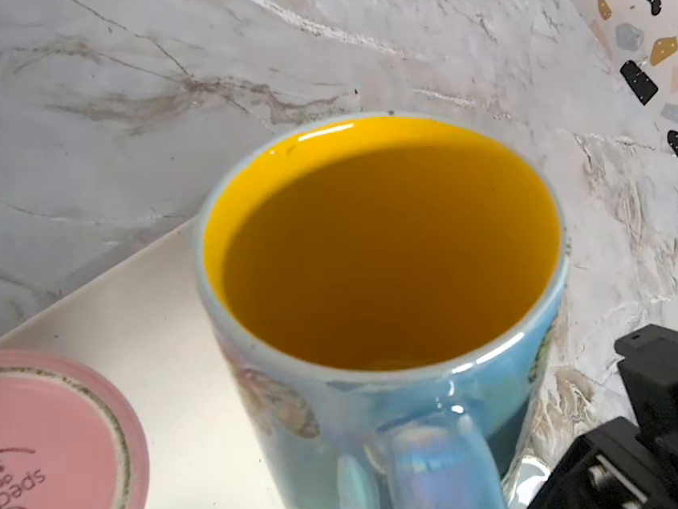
Operator: How far back from the lens is the surface at x=337, y=142, in centimeters? Answer in JSON.
Robot: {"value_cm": 14.2}
Operator: Estimate the distance that separates the surface at x=32, y=372 and the surface at x=102, y=81. (in centimeters) Answer in JSON.
Robot: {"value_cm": 22.3}
Operator: Let me check the distance from the surface at x=602, y=207 to the surface at x=571, y=477. (in centimeters) Answer in JSON.
Robot: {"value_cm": 44.0}
Operator: Is the camera closer to the surface at x=571, y=477 than to the surface at x=602, y=207? Answer in JSON.
Robot: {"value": true}
Operator: between the surface at x=102, y=81 and the surface at x=584, y=323 which is further from camera
Answer in JSON.
Robot: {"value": "surface at x=584, y=323"}
Operator: The surface at x=32, y=372 further away than the surface at x=234, y=40? Answer in JSON.
Robot: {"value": false}
